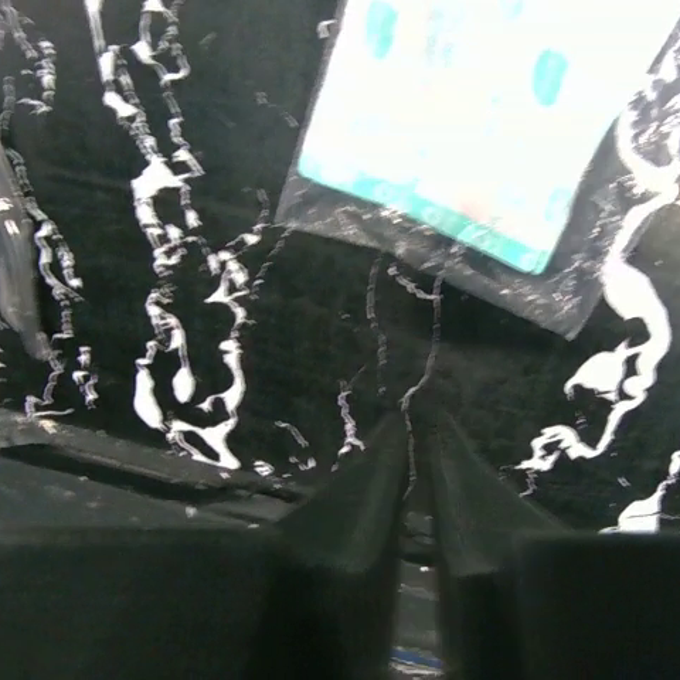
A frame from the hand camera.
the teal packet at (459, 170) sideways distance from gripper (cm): 1.1 to the right
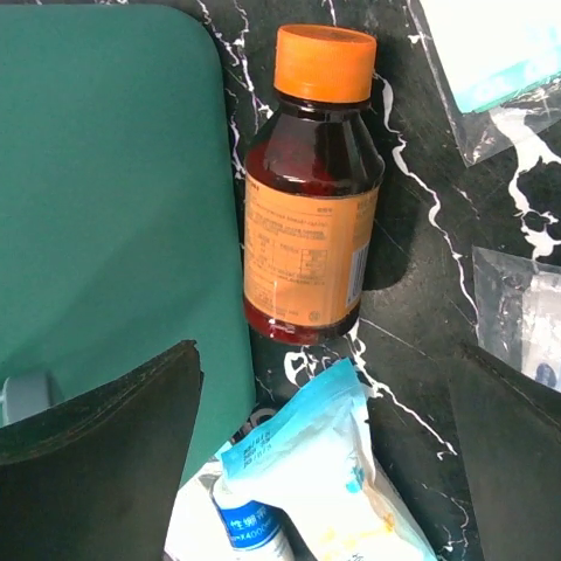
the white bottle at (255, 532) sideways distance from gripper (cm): 4.3 to the left
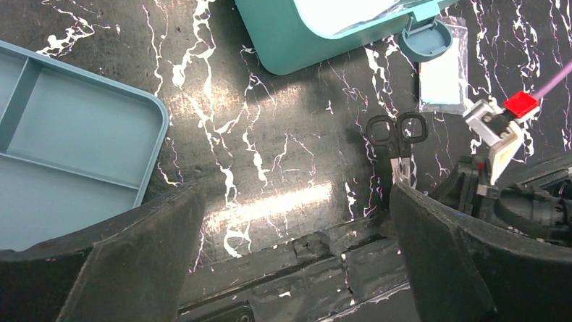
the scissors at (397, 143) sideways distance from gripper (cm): 10.4 to the right
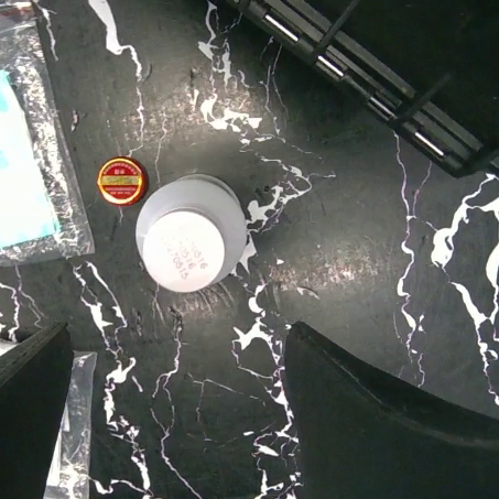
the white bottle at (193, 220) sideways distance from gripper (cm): 0.6 to the right
